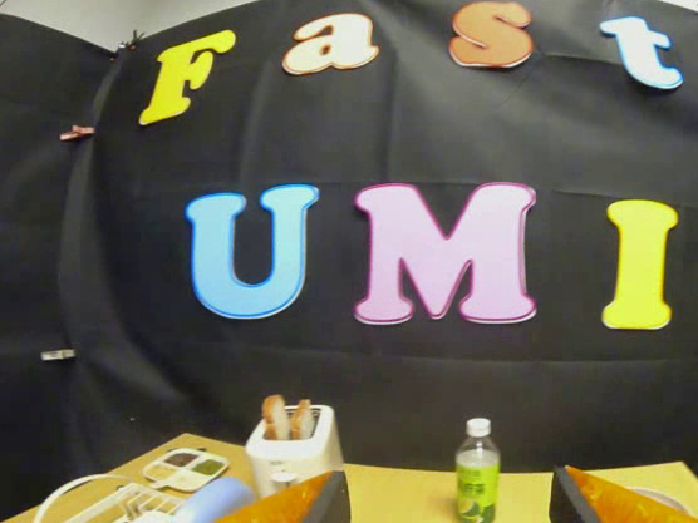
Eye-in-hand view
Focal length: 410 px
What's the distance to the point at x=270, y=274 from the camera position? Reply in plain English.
Looking through the camera, the point at x=270, y=274 is about 34.7 inches away.

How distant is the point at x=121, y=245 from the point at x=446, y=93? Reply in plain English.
Going straight from the point at x=446, y=93 to the point at x=121, y=245 covers 36.2 inches.

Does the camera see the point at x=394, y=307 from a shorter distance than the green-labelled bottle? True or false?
False

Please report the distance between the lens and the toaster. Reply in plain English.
The distance from the camera to the toaster comes out to 21.1 inches.

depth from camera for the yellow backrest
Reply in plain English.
No yellow backrest in view, so I can't say.

